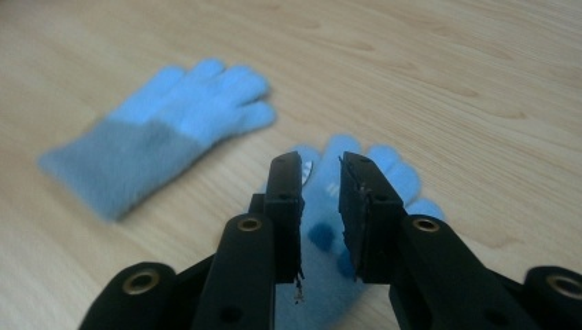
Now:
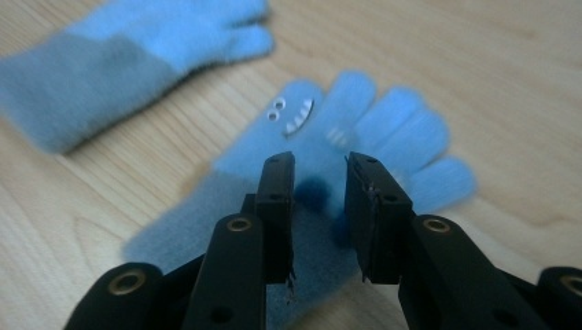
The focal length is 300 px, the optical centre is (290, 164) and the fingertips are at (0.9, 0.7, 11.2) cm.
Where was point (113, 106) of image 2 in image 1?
[155, 178]
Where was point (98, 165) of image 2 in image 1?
[144, 227]
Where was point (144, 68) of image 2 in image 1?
[176, 144]
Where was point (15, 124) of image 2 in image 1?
[82, 199]
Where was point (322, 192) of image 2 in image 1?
[328, 235]
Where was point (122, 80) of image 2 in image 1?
[160, 156]
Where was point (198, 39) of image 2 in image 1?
[216, 116]
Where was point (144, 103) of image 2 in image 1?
[178, 173]
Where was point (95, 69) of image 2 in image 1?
[138, 149]
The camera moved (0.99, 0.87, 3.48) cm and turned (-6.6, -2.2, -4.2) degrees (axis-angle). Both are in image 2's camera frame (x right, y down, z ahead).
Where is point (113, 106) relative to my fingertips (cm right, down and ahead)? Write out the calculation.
In image 1: (155, 178)
Lens distortion: small
Corrected for the turn = (155, 178) rotated by (6.6, 2.2, 4.2) degrees = (169, 134)
Parallax in x = 169 - 113 = 56 px
Pixels from centre = 169 - 290 = -121 px
Depth = (focal length * move right - pixels from centre * move ahead) / parallax = (300 * 0.99 - (-121) * 3.48) / 56 = (297 - (-421.08)) / 56 = 718.08 / 56 = 12.8 cm
Right of the camera = (x - centre x) * depth / focal length = (113 - 290) * 12.8 / 300 = -7.6 cm
Down from the camera = (y - centre y) * depth / focal length = (106 - 164) * 12.8 / 300 = -2.5 cm
Offset = (right, down, depth) - fingertips = (-7.6, -2.5, 12.8) - (0.9, 0.7, 11.2) = (-8.5, -3.2, 1.6) cm
Between the fingers? no
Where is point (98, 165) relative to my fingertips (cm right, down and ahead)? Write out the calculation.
In image 1: (144, 227)
Lens distortion: small
Corrected for the turn = (144, 227) rotated by (6.6, 2.2, 4.2) degrees = (157, 181)
Parallax in x = 157 - 98 = 59 px
Pixels from centre = 157 - 290 = -133 px
Depth = (focal length * move right - pixels from centre * move ahead) / parallax = (300 * 0.99 - (-133) * 3.48) / 59 = (297 - (-462.84)) / 59 = 759.84 / 59 = 12.9 cm
Right of the camera ~ -8.4 cm
Down from the camera ~ 0.0 cm
Offset = (right, down, depth) - fingertips = (-8.4, 0.0, 12.9) - (0.9, 0.7, 11.2) = (-9.3, -0.7, 1.7) cm
Between the fingers? no
